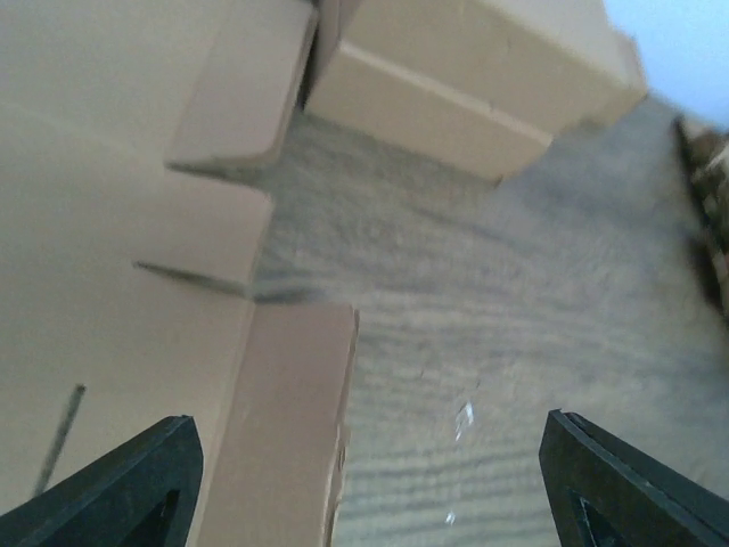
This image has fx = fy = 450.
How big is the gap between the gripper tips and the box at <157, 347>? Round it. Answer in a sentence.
That's about 0.16 metres.
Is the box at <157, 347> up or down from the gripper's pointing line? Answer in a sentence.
The gripper should go down.
